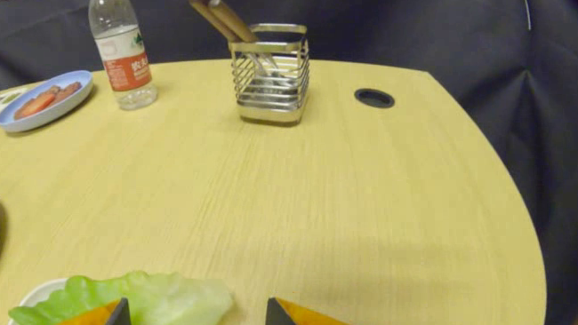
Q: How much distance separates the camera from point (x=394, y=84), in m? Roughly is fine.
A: Roughly 0.44 m from the viewpoint.
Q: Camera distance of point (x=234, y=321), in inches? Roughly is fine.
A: I'd estimate 6 in.
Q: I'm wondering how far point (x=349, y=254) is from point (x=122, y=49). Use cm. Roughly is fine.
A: The distance is about 35 cm.
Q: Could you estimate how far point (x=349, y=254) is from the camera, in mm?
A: Point (x=349, y=254) sits about 186 mm away.
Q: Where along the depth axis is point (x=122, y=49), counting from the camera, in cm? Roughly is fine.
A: Its depth is about 29 cm.
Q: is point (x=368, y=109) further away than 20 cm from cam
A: Yes.
